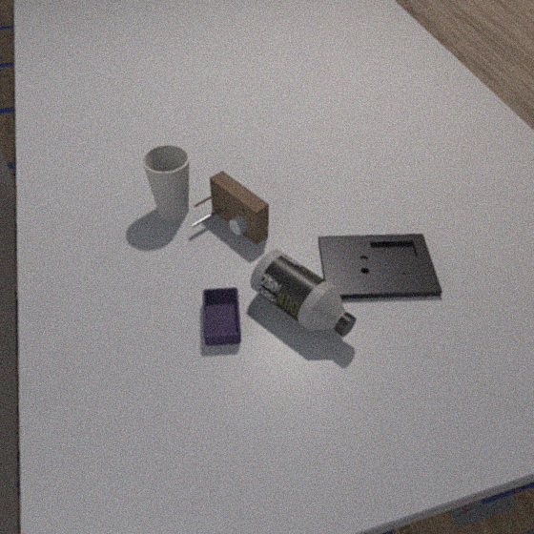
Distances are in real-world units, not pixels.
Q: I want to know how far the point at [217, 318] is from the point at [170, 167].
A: 10.5 in
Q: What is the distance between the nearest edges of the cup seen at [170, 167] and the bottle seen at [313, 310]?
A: 7.2 in
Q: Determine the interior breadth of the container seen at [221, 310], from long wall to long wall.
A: 1.7 in
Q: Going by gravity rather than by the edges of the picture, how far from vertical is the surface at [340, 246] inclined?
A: 90 deg
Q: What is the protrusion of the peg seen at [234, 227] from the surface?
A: 0.6 in
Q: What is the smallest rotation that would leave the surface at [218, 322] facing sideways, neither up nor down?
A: 90 deg
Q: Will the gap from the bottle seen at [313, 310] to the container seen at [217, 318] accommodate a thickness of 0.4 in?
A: yes
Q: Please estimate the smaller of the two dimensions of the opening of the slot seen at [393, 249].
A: 1.3 in
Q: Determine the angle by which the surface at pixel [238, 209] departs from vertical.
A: 0 deg
